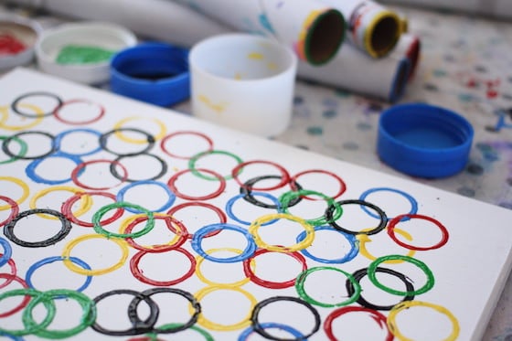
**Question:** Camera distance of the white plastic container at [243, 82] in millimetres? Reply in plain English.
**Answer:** 723 mm from the camera.

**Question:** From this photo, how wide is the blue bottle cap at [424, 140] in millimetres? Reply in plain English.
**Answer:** I'd put it at 72 mm.

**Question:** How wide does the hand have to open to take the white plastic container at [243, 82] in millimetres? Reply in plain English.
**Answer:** I'd put it at 90 mm.

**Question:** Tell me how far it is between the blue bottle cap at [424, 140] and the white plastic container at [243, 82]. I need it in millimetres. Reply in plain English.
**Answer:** roughly 151 mm

